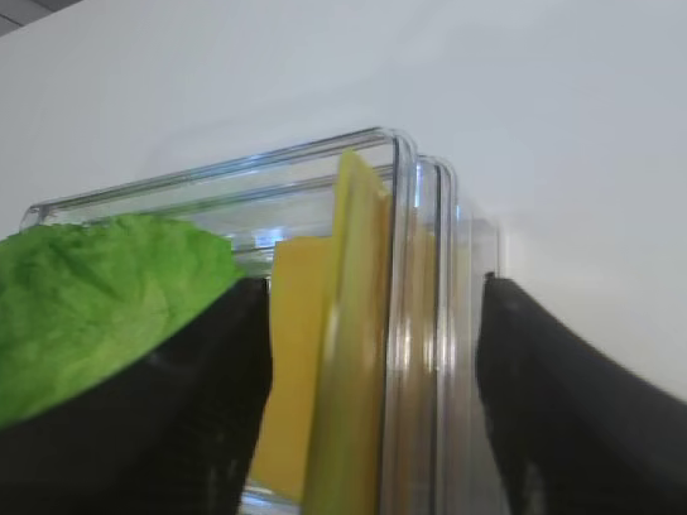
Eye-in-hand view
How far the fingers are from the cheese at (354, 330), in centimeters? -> 1.7 cm
